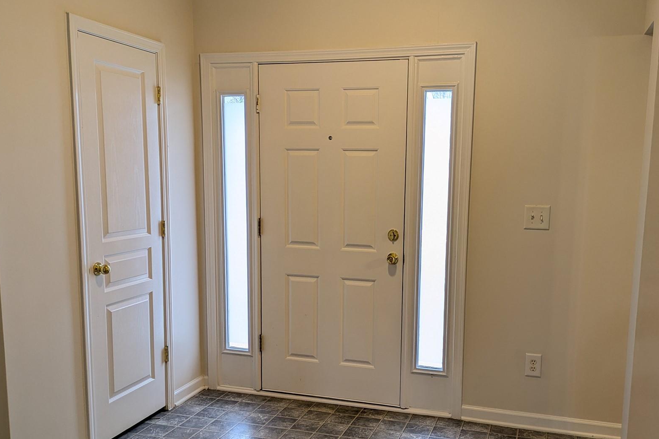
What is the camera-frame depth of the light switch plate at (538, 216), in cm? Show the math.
Opposite edges: (524, 218), (550, 218)
Actual span parallel to the image plane ≈ 14.1 cm
Apparent span = 550 - 524 = 26 px
Focal length ≈ 620 px
Depth = focal length × actual span / apparent span = 620 × 14.1 / 26 = 336.2 cm
